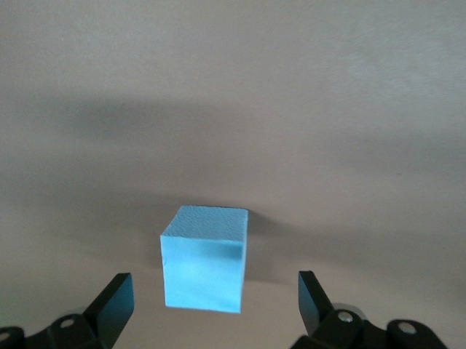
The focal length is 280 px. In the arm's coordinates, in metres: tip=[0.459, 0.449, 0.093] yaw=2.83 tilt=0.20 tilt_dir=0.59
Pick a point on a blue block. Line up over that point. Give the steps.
Blue block: at (204, 258)
Going straight down, the gripper lands at: (223, 254)
Error right in the image ~ -0.014 m
Error up in the image ~ -0.003 m
Image right, in the arm's axes = (cos(yaw), sin(yaw)) = (cos(2.83), sin(2.83)) = (-0.952, 0.307)
Image up, in the arm's axes = (-sin(yaw), cos(yaw)) = (-0.307, -0.952)
Move = error right * image right + error up * image up = -0.014 * (-0.952, 0.307) + (-0.003) * (-0.307, -0.952) = (0.014, -0.001) m
Goal = tip + move = (0.459, 0.449) + (0.014, -0.001) = (0.473, 0.448) m
Length of the move = sqrt(0.014**2 + (-0.001)**2) = 0.014 m
Already lined up (within 0.02 m)? 0.014 < 0.02, so yes
